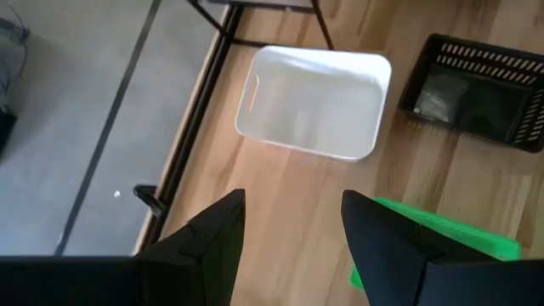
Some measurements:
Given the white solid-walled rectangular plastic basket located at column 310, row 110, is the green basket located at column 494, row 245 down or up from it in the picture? down
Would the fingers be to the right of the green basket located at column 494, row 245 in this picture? no
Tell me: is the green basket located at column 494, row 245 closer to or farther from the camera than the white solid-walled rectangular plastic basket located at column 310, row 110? closer
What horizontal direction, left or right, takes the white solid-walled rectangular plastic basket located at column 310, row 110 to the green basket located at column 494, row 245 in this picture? right
